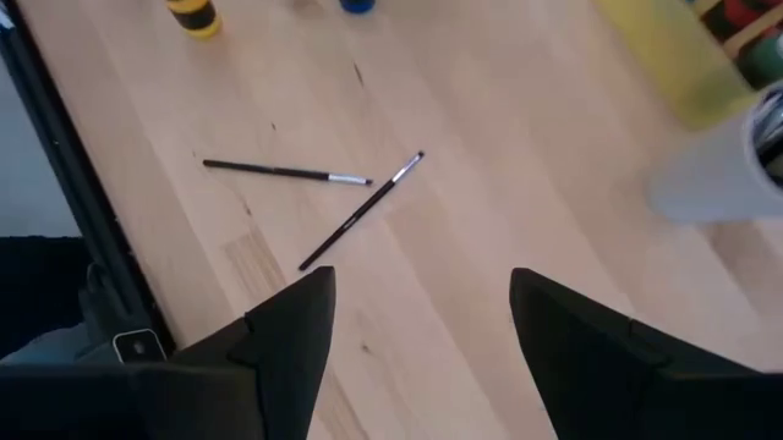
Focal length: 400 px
The distance from the fingertips to the grey cup at (732, 165) is 26cm.
